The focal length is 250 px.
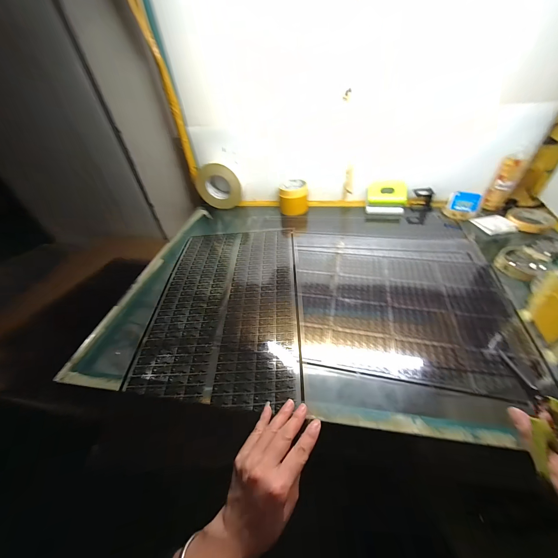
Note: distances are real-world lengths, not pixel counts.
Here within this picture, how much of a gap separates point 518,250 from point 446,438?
0.466 m

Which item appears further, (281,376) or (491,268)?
(491,268)

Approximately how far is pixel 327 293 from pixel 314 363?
150 millimetres

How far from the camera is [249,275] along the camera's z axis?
21.72 inches

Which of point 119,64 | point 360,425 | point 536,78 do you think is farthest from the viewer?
point 119,64

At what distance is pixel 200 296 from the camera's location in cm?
51.7

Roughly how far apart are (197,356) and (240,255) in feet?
0.887

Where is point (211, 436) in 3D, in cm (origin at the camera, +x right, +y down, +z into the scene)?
(-10.6, 24.7, 39.3)

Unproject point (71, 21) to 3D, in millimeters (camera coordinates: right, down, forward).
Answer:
(-548, -679, 661)

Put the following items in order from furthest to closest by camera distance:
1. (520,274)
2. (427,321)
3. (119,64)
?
1. (119,64)
2. (520,274)
3. (427,321)

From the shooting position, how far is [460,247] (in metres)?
0.586

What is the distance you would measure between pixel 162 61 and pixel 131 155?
367 mm

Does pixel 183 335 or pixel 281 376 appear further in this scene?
pixel 183 335

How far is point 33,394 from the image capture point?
0.766 metres

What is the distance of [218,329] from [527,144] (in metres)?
0.928

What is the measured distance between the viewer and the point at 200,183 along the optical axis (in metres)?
0.799

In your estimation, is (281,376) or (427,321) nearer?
(281,376)

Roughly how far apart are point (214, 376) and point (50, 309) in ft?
2.668

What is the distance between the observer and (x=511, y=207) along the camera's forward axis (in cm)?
68.8

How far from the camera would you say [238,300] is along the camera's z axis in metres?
0.499

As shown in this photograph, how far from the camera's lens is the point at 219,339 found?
1.442 feet

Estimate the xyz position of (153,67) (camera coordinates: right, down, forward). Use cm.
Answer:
(-33.8, -56.8, 67.2)

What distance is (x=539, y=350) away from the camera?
0.382m
